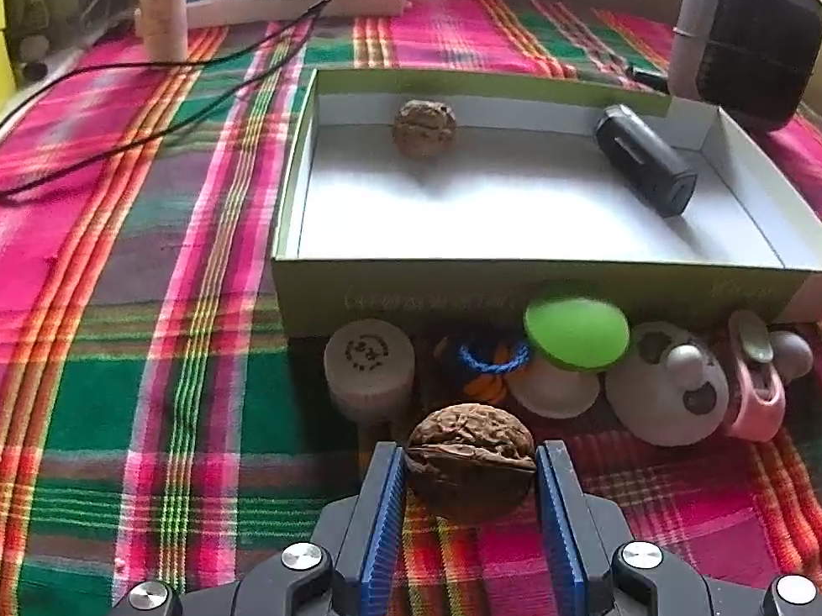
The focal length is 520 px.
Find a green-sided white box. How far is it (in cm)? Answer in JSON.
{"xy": [554, 292], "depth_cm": 15.9}
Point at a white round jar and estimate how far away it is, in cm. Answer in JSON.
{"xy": [369, 363], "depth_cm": 14.8}
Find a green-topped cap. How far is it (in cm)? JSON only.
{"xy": [576, 329], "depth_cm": 15.1}
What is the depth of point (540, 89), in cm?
25.9
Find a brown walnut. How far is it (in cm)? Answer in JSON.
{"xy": [470, 456], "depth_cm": 11.1}
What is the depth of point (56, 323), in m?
0.158
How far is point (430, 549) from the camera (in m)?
0.133
